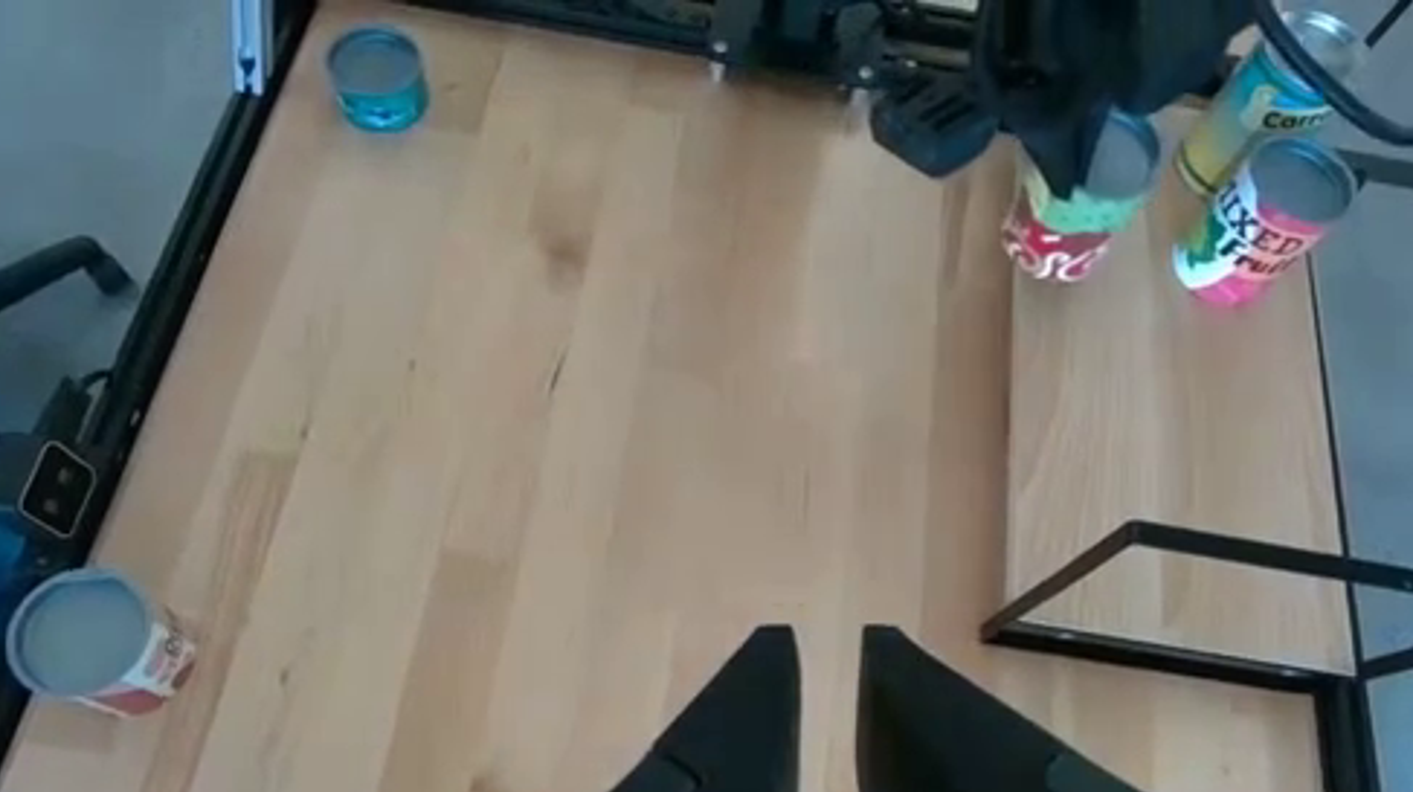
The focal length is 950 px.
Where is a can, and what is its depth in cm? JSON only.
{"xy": [1289, 192], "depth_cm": 54.3}
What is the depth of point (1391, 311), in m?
1.785
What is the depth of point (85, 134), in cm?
161.4
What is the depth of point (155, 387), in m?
0.566
